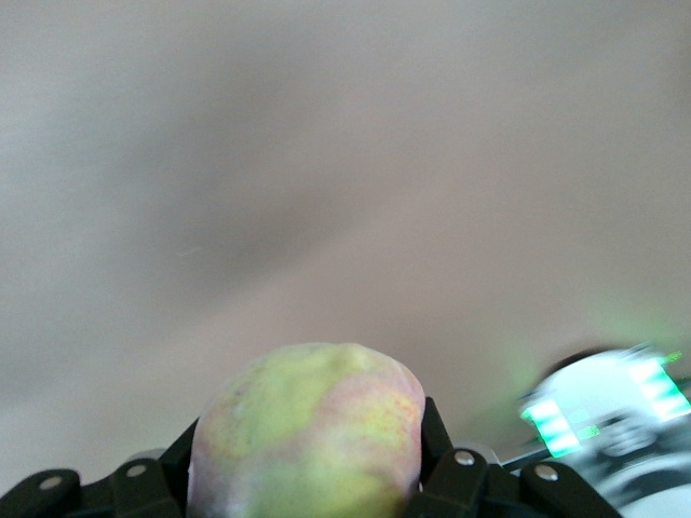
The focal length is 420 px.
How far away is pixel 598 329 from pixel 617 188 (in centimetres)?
22.7

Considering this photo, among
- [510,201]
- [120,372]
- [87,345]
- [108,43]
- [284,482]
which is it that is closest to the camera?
[284,482]

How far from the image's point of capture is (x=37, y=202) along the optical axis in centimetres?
37.0

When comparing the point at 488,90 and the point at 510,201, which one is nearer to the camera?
the point at 488,90

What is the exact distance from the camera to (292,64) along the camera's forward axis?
322 mm

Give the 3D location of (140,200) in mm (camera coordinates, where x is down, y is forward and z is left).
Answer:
(-55, 380, 189)

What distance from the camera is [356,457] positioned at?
0.348 feet

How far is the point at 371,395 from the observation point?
123mm

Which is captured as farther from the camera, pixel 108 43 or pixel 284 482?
pixel 108 43

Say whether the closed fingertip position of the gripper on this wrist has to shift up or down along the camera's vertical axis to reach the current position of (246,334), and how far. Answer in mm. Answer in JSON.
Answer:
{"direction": "down", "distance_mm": 28}

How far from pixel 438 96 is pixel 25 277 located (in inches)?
17.18

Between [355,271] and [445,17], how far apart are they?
25.0 cm

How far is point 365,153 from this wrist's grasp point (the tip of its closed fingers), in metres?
0.262

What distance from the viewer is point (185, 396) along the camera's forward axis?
559 mm

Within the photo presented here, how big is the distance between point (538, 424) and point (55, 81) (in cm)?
68.2

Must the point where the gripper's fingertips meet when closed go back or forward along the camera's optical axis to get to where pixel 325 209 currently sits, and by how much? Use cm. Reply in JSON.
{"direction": "forward", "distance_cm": 24.1}

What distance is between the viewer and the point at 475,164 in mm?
391

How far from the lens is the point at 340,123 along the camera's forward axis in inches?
13.95

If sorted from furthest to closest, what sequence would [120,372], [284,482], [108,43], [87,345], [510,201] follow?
[120,372]
[87,345]
[510,201]
[108,43]
[284,482]

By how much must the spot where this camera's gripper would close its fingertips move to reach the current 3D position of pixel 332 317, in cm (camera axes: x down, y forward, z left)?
(0.8, 33.2, 0.8)

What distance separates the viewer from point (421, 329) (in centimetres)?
52.3

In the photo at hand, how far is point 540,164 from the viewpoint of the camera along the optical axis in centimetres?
39.7

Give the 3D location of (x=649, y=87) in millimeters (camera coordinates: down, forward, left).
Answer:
(-151, 361, -263)

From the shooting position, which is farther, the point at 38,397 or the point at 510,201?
the point at 38,397

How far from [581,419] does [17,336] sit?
696mm

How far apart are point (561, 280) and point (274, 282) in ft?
1.105

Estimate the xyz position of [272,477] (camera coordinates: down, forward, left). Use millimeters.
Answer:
(51, 98, 18)
